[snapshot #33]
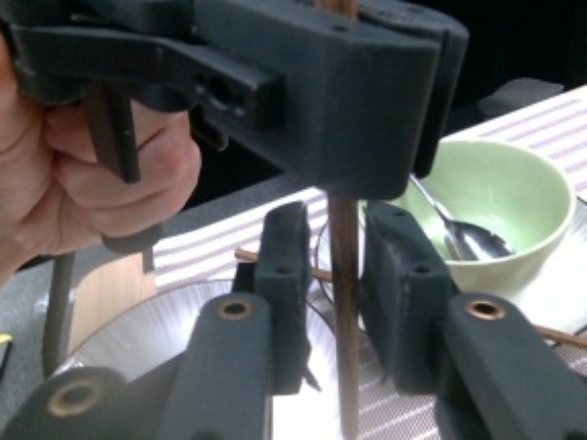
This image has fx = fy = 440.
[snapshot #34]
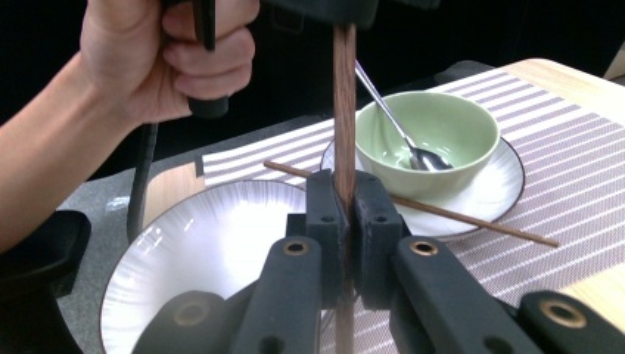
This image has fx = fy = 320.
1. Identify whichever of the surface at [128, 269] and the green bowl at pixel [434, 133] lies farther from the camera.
The green bowl at pixel [434, 133].
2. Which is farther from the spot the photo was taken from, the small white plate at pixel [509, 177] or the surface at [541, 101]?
The surface at [541, 101].
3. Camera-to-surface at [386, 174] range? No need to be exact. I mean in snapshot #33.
~73 millimeters.
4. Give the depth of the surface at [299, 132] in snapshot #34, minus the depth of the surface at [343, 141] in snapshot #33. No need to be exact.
361 millimeters.
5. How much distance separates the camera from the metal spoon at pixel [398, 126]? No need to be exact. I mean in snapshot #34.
~314 millimeters.
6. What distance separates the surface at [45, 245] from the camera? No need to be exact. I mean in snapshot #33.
~196 millimeters.
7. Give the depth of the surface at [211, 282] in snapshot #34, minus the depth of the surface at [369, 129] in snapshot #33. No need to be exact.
193 millimeters.
